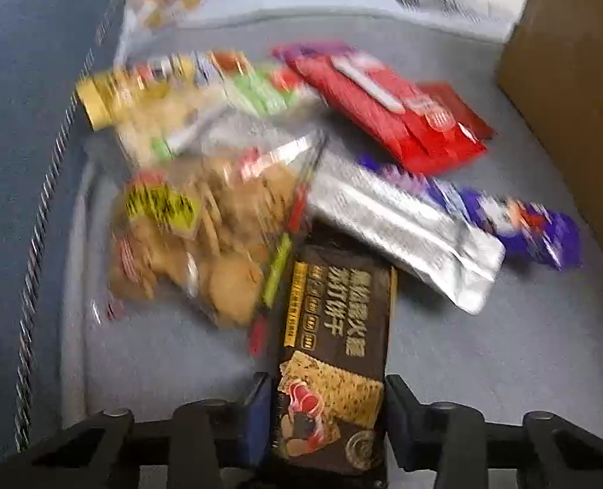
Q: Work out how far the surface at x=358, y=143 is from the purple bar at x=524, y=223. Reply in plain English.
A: About 4.0 in, straight-line.
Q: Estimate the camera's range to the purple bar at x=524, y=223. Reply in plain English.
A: Depth: 7.4 in.
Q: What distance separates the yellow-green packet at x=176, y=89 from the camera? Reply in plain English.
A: I'd say 9.1 in.
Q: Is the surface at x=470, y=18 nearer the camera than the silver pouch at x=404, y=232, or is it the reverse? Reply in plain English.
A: Pretty sure it's the silver pouch at x=404, y=232.
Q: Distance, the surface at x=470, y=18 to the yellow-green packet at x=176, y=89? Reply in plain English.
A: Roughly 11.2 in.
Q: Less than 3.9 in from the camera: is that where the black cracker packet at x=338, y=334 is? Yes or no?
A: no
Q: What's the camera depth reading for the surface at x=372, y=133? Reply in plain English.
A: The surface at x=372, y=133 sits about 8.8 in away.
